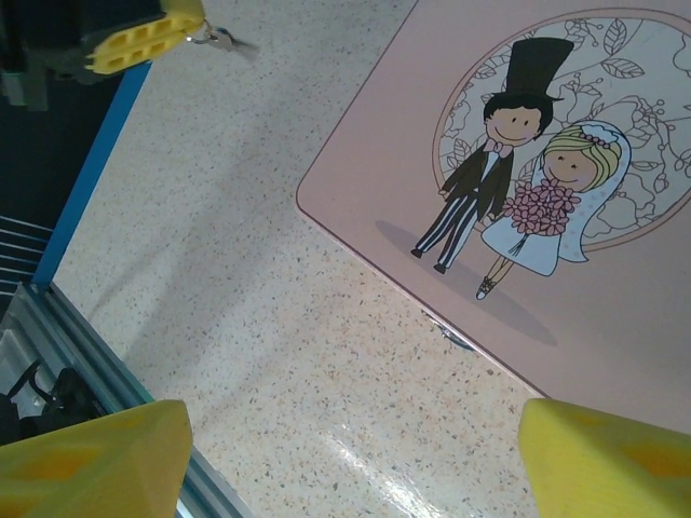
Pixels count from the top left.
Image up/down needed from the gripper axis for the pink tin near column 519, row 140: up
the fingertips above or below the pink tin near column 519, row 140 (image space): below
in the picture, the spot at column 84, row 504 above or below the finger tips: below
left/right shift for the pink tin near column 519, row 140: right 79 millimeters
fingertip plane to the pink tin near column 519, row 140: 134 millimeters
